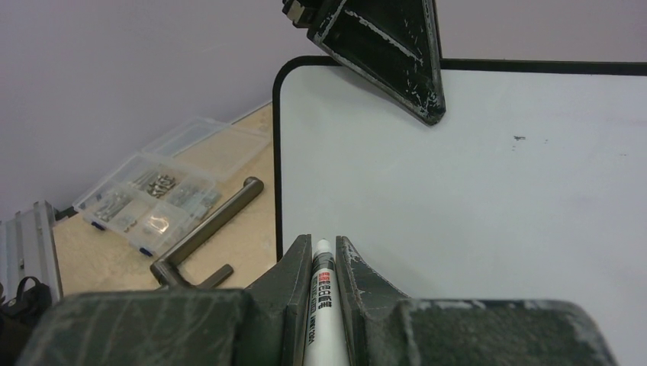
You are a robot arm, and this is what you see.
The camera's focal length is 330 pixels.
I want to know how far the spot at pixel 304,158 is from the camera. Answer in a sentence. The depth is 23.1 cm.
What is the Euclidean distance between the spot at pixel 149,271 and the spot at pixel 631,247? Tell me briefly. About 50.4 cm apart.
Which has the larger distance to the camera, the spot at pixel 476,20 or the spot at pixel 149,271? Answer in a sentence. The spot at pixel 476,20 is further away.
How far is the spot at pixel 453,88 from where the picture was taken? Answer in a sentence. I'd say 18.8 cm.
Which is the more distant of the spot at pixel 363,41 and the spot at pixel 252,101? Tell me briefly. Probably the spot at pixel 252,101.
